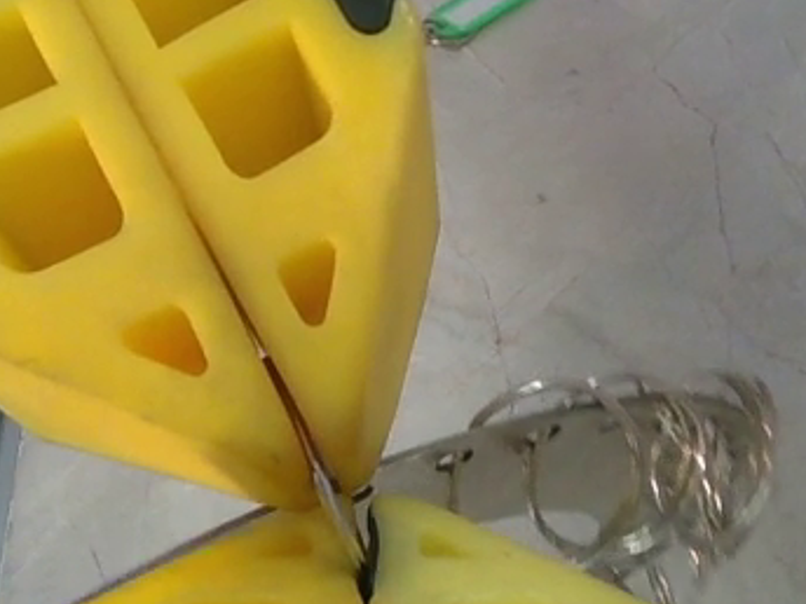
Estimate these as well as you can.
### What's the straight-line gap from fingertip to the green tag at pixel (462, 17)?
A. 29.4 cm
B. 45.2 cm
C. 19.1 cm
A. 29.4 cm

